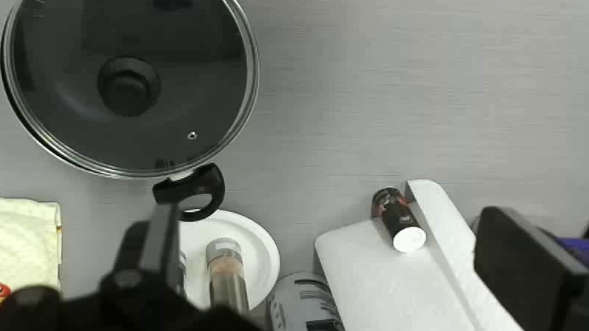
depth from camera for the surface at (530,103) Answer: 75.0 cm
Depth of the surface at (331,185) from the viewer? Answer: 76.6 cm
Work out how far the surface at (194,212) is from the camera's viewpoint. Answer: 62.9 cm
